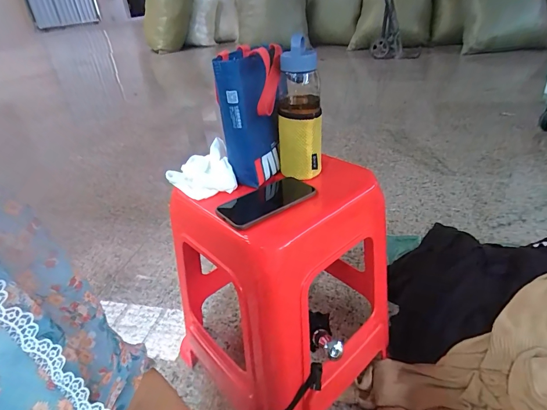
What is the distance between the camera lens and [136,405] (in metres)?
0.307

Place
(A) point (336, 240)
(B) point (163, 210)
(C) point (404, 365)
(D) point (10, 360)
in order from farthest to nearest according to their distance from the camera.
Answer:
(B) point (163, 210) > (C) point (404, 365) > (A) point (336, 240) > (D) point (10, 360)

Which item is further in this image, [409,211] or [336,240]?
[409,211]

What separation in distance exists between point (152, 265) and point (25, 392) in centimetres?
102.5

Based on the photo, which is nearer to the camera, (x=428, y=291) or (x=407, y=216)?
(x=428, y=291)

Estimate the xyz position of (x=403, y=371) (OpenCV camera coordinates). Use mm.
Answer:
(288, 369, 752)

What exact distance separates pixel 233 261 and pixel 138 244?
2.823 feet

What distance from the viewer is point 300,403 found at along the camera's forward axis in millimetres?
628

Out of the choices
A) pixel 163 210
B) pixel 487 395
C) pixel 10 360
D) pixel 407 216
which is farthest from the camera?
pixel 163 210

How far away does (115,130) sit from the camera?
2.028 metres

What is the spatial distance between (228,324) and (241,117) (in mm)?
644

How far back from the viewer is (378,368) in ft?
2.550

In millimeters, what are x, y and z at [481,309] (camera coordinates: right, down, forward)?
(469, 236, 770)

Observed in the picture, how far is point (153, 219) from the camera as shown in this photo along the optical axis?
4.467 feet

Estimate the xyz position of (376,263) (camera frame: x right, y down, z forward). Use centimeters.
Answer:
(20.4, 11.6, 67.5)

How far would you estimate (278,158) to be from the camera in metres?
0.618

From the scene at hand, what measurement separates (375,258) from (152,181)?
1.250m

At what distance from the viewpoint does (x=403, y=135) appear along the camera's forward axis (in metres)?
1.817

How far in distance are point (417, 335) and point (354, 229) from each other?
474mm

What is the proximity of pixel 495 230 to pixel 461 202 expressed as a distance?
0.585 ft

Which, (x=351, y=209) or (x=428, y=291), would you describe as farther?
(x=428, y=291)

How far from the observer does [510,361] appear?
66.2cm

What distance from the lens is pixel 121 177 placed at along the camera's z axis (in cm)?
166.9
